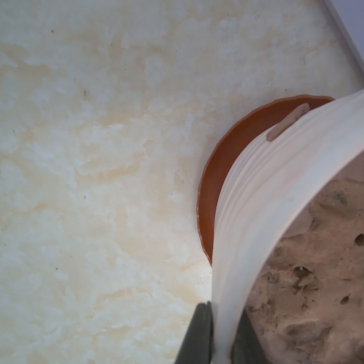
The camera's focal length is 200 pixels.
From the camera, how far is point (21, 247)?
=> It's about 266 mm away.
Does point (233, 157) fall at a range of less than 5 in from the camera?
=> no
